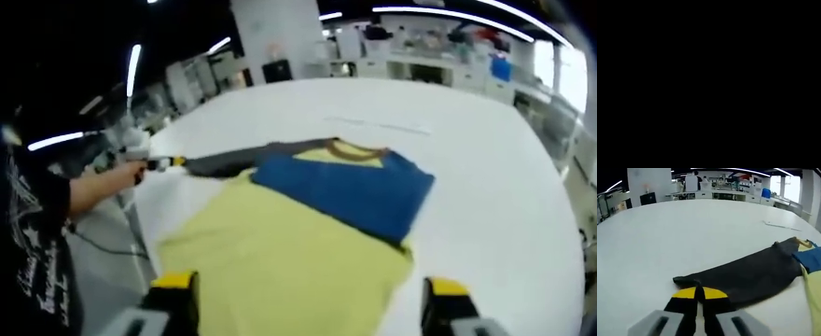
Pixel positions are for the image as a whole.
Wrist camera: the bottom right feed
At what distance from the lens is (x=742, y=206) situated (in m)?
0.71

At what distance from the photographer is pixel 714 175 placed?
4.79 metres

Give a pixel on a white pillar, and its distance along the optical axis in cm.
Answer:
(650,170), 157.8 cm

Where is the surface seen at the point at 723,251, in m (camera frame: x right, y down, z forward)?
(0.035, 0.000, 0.244)

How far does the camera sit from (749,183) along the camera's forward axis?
460.9cm

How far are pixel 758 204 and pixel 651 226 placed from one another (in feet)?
3.19

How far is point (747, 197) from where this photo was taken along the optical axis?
75.71 inches

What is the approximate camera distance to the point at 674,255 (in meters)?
0.23

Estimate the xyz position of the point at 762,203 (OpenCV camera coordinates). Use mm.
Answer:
(1313, -1119, 1942)

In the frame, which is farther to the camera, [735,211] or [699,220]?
[735,211]

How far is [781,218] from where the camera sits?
0.53 meters

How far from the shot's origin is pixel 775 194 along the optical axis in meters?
3.75

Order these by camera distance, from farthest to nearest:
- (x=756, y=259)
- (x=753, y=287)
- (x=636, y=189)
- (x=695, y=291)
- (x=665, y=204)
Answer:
(x=636, y=189) > (x=665, y=204) > (x=756, y=259) > (x=753, y=287) > (x=695, y=291)

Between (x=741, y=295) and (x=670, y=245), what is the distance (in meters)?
0.22

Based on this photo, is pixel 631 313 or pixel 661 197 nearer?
pixel 631 313

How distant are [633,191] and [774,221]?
3.04 metres

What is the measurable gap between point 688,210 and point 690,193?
185.0cm

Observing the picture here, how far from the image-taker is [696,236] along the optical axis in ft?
0.99
